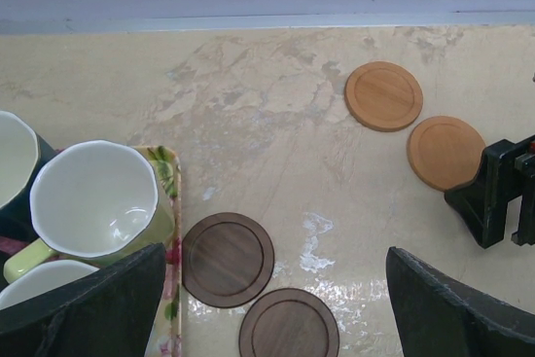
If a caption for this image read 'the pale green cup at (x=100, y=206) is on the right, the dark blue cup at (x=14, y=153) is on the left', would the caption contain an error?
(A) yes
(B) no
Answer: (B) no
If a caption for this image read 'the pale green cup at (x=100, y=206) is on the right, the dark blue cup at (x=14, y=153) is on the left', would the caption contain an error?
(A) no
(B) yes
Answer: (A) no
